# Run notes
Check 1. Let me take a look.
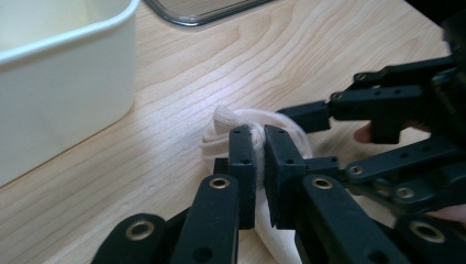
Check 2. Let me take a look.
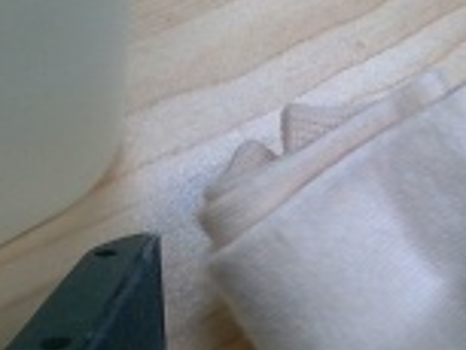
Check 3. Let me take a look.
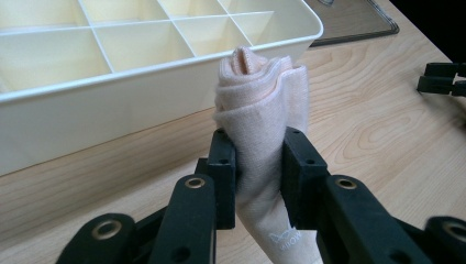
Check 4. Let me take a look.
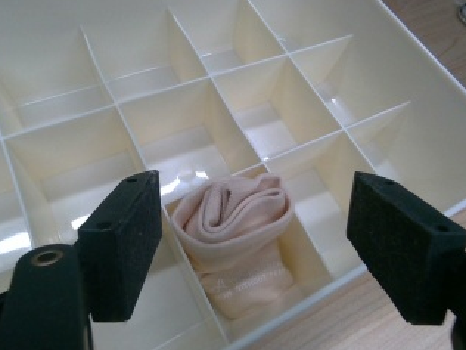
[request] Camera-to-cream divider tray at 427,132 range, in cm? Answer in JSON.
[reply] {"value_cm": 20.6}
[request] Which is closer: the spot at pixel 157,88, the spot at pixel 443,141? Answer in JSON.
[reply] {"value": "spot at pixel 443,141"}
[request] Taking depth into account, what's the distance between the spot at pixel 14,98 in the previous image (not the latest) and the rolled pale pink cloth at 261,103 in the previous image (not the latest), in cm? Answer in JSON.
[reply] {"value_cm": 9.9}
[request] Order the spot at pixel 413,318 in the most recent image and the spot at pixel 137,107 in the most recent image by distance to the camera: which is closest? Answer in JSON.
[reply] {"value": "spot at pixel 413,318 in the most recent image"}
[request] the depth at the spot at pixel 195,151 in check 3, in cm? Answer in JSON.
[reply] {"value_cm": 19.5}
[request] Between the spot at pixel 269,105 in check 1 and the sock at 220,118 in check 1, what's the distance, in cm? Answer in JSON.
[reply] {"value_cm": 8.5}
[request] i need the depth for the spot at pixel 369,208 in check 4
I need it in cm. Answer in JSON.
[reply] {"value_cm": 9.0}
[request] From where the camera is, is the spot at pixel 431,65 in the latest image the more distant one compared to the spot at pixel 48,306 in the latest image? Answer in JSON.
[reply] {"value": true}
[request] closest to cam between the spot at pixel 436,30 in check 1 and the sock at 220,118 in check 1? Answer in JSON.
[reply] {"value": "sock at 220,118 in check 1"}
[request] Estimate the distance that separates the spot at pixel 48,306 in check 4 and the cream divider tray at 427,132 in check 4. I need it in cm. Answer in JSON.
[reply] {"value_cm": 22.3}
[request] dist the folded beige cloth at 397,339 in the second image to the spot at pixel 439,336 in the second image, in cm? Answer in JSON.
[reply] {"value_cm": 0.7}
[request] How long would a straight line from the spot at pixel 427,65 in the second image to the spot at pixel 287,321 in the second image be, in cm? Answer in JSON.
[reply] {"value_cm": 9.7}
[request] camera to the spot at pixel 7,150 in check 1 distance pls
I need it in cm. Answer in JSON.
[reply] {"value_cm": 9.9}
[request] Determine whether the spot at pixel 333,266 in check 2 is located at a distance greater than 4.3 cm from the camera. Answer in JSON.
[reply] {"value": true}
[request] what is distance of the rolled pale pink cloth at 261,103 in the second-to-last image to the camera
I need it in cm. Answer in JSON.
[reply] {"value_cm": 8.6}
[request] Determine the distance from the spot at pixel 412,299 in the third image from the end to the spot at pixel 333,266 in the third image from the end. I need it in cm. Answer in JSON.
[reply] {"value_cm": 1.3}
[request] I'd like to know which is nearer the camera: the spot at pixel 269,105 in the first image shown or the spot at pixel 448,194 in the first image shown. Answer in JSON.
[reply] {"value": "spot at pixel 448,194 in the first image shown"}
